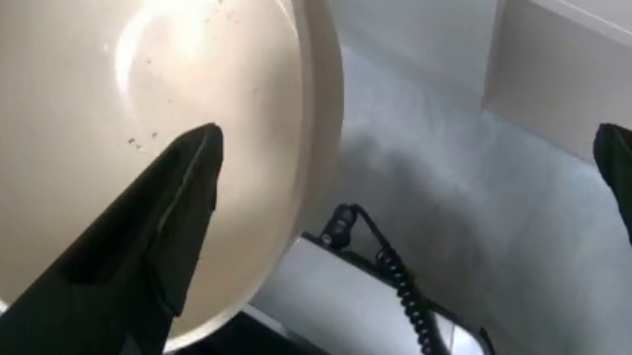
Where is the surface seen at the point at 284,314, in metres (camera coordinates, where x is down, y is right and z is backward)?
(0.147, -0.032, -0.552)

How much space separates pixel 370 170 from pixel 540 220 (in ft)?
0.844

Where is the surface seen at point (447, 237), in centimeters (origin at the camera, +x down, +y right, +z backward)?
(8.7, 19.3, -71.1)

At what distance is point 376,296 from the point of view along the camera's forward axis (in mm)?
528

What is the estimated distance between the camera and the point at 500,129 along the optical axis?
2.282ft

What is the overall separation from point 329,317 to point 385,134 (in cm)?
31.9

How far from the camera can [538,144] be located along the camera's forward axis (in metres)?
0.658

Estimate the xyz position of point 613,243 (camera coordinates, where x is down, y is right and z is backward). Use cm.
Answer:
(8.9, 39.7, -62.5)

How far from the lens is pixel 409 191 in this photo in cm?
73.6

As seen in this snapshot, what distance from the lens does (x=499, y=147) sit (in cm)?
69.0

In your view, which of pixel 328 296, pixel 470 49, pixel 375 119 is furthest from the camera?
pixel 375 119

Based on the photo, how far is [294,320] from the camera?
0.547m

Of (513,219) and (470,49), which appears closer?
(470,49)

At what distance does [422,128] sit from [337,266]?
0.289 m

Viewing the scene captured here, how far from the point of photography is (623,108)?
0.539 m

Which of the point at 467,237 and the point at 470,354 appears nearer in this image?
the point at 470,354

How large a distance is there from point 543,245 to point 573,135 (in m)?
0.159

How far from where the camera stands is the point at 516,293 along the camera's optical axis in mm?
670

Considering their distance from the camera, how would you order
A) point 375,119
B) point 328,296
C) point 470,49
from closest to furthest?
point 470,49 < point 328,296 < point 375,119

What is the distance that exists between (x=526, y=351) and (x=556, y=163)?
261mm

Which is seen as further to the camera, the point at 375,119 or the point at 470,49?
the point at 375,119

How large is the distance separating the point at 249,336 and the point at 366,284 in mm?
133

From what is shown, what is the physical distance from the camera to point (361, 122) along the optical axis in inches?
30.31
